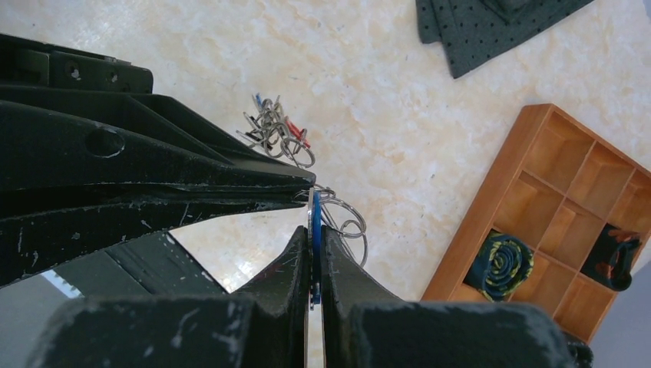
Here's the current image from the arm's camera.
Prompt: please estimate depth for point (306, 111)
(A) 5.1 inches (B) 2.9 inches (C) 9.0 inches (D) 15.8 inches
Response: D

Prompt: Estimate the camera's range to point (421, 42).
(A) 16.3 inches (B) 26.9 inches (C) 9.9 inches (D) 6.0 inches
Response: A

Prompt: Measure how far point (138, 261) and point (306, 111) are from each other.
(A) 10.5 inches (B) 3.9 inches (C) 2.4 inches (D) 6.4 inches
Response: A

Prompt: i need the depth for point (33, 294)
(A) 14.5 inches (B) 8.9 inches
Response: A

